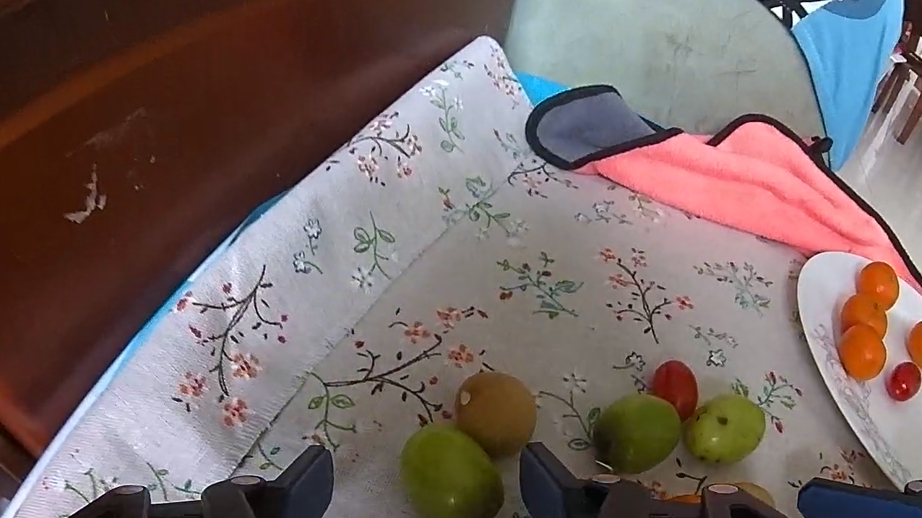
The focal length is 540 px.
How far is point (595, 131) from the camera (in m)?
0.32
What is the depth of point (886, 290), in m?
0.26
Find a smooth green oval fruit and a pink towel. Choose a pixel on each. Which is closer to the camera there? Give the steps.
Smooth green oval fruit: at (451, 483), depth ~ 15.8 cm
Pink towel: at (748, 177), depth ~ 29.9 cm
Depths: 15.8 < 29.9
Answer: smooth green oval fruit
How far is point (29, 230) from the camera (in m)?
0.12
